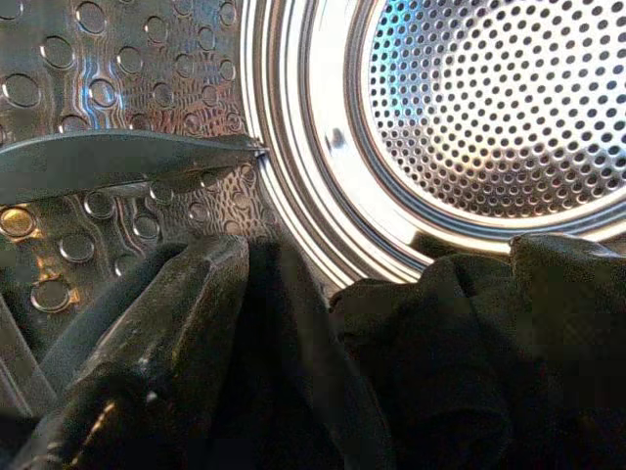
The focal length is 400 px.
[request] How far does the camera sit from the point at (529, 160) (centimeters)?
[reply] 40.6 cm, roughly.
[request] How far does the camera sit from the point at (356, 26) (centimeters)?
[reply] 45.2 cm, roughly.
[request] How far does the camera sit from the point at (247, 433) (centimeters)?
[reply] 8.0 cm, roughly.
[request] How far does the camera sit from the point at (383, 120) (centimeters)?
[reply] 47.3 cm, roughly.
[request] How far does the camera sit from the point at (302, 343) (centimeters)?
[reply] 9.4 cm, roughly.
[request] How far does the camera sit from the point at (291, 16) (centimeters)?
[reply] 44.5 cm, roughly.
